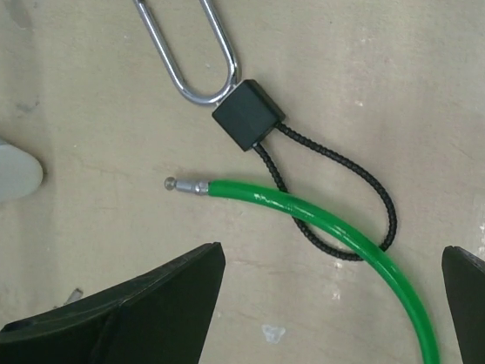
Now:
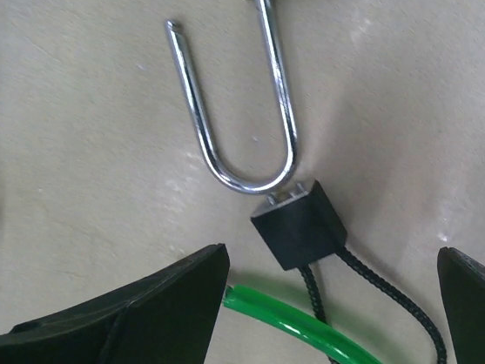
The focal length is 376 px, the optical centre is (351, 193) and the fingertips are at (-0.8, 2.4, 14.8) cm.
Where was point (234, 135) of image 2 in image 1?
[194, 67]
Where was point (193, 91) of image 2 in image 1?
[159, 40]
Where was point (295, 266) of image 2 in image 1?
[251, 145]
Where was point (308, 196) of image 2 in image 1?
[244, 82]
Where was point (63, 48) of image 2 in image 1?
[76, 39]
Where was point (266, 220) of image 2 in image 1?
[222, 112]
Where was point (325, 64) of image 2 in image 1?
out of view
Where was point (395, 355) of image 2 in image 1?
[356, 216]
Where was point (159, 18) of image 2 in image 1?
[131, 0]
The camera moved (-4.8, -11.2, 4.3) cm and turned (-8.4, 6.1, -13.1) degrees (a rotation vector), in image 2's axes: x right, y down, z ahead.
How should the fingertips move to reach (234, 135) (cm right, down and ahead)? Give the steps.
Same point in image 1: (194, 67)
Lens distortion: small
Without the rotation = (194, 67) rotated by (8.4, -6.1, 13.1) degrees = (176, -48)
Shift in y = -48 - 135 = -183 px
Pixels from centre = -48 - 193 = -241 px
Depth = (focal length · move down - pixels from centre · move ahead) / shift = (376 · (-11.2) - (-241) · 4.3) / (-183) = (-4211.2 - (-1036.3)) / (-183) = -3174.9 / (-183) = 17.3 cm
Right of the camera = (x - centre x) · depth / focal length = (234 - 351) · 17.3 / 376 = -5.4 cm
Down from the camera = (y - centre y) · depth / focal length = (135 - 193) · 17.3 / 376 = -2.7 cm
Offset = (right, down, depth) - fingertips = (-5.4, -2.7, 17.3) - (-0.8, 2.4, 14.8) = (-4.6, -5.1, 2.5) cm
Would closing now pinch that exact spot? no
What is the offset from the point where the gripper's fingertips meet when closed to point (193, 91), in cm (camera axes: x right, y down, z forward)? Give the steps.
Same point in image 1: (159, 40)
Lens distortion: small
Without the rotation = (159, 40) rotated by (8.4, -6.1, 13.1) degrees = (140, -93)
Shift in y = -93 - 91 = -184 px
Pixels from centre = -93 - 193 = -286 px
Depth = (focal length · move down - pixels from centre · move ahead) / shift = (376 · (-11.2) - (-286) · 4.3) / (-184) = (-4211.2 - (-1229.8)) / (-184) = -2981.4 / (-184) = 16.2 cm
Right of the camera = (x - centre x) · depth / focal length = (193 - 351) · 16.2 / 376 = -6.8 cm
Down from the camera = (y - centre y) · depth / focal length = (91 - 193) · 16.2 / 376 = -4.4 cm
Offset = (right, down, depth) - fingertips = (-6.8, -4.4, 16.2) - (-0.8, 2.4, 14.8) = (-6.0, -6.8, 1.4) cm
Would closing now pinch that exact spot? no
